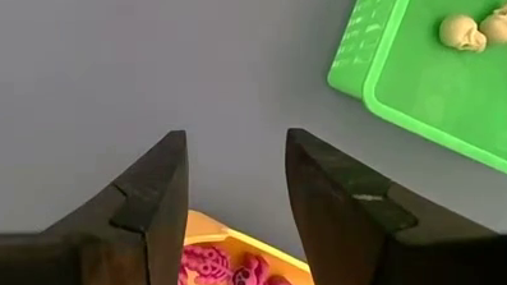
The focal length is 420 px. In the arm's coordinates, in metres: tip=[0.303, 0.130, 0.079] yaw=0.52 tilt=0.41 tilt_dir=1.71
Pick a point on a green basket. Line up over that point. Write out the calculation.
Green basket: pixel (480, 23)
Going straight down, the gripper lands at: (189, 131)
Offset right in the image ≈ 0.153 m
Offset up in the image ≈ 0.053 m
Image right, in the arm's axes = (cos(yaw), sin(yaw)) = (cos(0.52), sin(0.52)) = (0.868, 0.497)
Image up, in the arm's axes = (-sin(yaw), cos(yaw)) = (-0.497, 0.868)
Move = offset right * image right + offset up * image up = 0.153 * (0.868, 0.497) + 0.053 * (-0.497, 0.868) = (0.106, 0.122) m
New position = tip + move = (0.303, 0.130) + (0.106, 0.122) = (0.409, 0.252) m
Distance to move = sqrt(0.106^2 + 0.122^2) = 0.162 m
Lined up already (within 0.02 m)? 0.162 >= 0.02, so no
